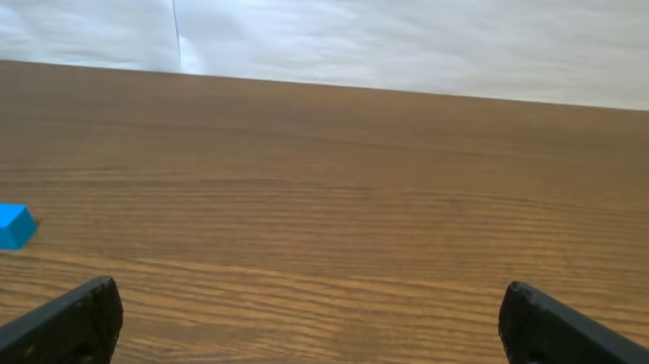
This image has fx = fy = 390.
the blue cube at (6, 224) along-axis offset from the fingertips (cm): 17.5
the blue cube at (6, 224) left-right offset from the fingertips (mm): left 242
